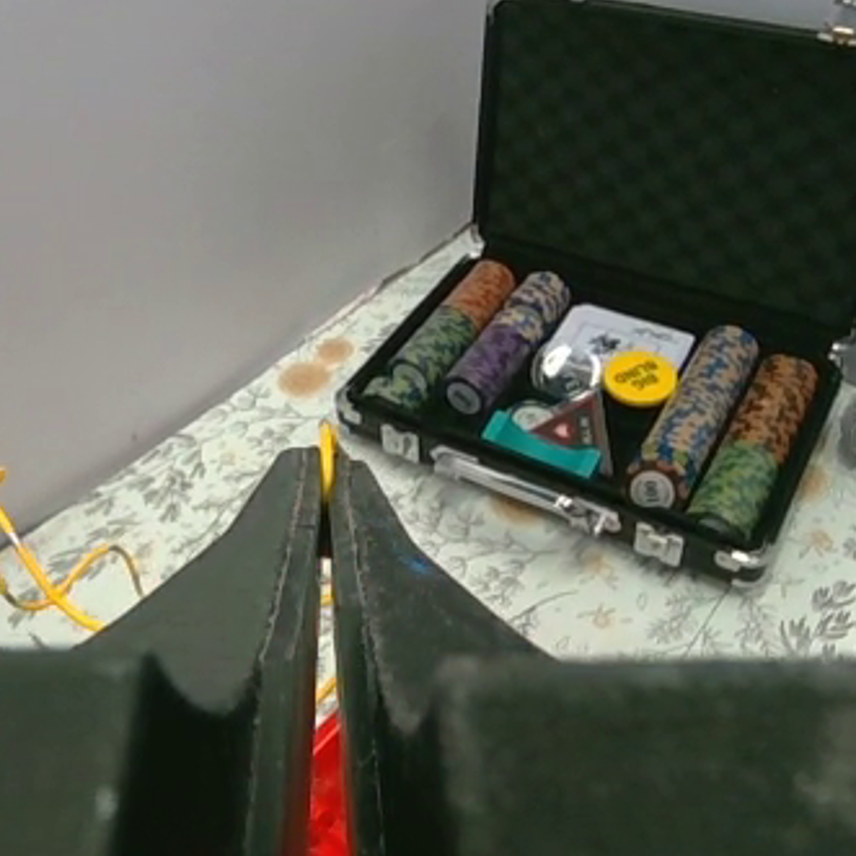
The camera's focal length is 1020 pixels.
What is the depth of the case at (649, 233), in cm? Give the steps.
Actual size ≈ 33.8 cm
Edge pixels: (542, 508), (734, 19)
Size in the image = √((734 - 542)² + (508 - 19)²) = 525 px
Depth = focal length · actual size / size in the image = 1020 · 33.8 / 525 = 65.7 cm
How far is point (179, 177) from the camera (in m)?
0.670
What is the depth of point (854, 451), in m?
0.670
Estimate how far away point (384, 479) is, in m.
0.700
